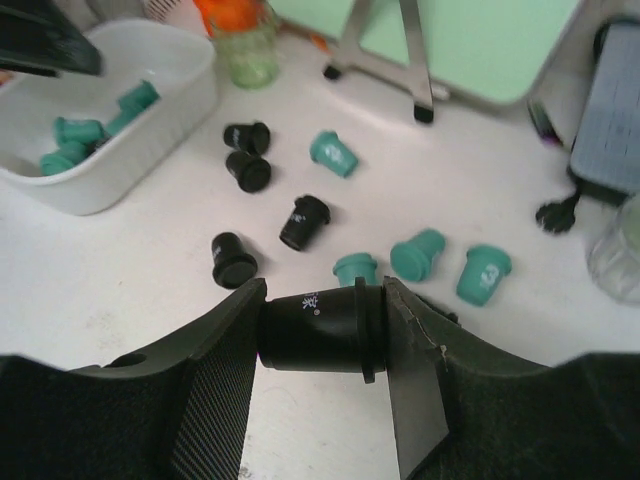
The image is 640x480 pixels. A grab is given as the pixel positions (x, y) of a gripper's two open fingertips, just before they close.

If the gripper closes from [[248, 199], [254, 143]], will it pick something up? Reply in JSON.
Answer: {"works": false, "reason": "blocked"}

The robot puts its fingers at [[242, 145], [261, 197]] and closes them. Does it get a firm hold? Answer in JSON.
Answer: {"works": false, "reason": "blocked"}

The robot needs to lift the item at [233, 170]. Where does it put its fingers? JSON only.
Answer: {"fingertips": [[213, 179], [284, 179]]}

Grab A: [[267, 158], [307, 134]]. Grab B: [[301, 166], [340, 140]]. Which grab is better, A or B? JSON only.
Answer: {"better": "B", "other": "misses"}

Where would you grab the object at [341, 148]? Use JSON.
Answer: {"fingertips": [[313, 178], [355, 145]]}

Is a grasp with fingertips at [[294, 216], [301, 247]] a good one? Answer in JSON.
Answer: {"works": false, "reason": "too_narrow"}

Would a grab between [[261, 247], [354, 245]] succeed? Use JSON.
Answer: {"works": false, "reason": "slips"}

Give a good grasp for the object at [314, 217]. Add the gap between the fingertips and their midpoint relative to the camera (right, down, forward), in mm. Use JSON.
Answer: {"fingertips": [[262, 226], [352, 228]], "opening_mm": 81, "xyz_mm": [-14, -13, 353]}

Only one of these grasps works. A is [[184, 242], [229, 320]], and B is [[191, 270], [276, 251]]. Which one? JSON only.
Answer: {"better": "B", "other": "slips"}

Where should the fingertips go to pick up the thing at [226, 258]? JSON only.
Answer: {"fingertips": [[202, 277], [259, 249]]}

